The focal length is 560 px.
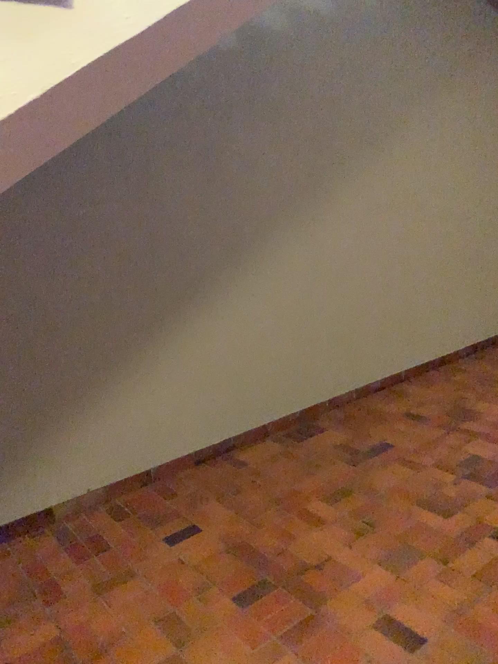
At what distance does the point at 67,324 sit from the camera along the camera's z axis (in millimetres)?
3039

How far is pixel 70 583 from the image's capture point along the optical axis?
2.51 meters

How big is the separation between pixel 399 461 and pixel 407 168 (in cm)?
248

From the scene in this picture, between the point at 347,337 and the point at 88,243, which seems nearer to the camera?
the point at 88,243

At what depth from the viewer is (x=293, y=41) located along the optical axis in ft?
12.2

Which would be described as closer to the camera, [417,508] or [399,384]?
[417,508]

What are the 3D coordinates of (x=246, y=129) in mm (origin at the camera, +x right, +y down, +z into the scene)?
(-9, -1263, 3598)

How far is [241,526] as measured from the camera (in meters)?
2.83

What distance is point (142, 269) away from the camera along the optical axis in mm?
3279

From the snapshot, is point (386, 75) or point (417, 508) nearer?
point (417, 508)

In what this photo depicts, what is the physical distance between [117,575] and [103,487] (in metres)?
0.83

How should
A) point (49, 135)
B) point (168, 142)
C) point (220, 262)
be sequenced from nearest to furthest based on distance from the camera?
point (49, 135) → point (168, 142) → point (220, 262)

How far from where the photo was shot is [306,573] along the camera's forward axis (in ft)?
7.98

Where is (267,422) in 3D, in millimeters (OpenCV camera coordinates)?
(140, 710, 4023)

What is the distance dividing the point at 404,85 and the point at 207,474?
3.37m

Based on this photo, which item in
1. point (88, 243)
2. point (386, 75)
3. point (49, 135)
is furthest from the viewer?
point (386, 75)

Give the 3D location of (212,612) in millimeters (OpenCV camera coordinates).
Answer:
(-143, 1167, 2256)

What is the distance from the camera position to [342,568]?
8.02 ft

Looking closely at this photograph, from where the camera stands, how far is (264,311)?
3865mm

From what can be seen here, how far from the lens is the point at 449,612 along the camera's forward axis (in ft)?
7.00

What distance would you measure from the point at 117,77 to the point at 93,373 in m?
2.03

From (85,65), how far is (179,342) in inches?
91.3

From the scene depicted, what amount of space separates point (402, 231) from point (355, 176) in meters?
0.70
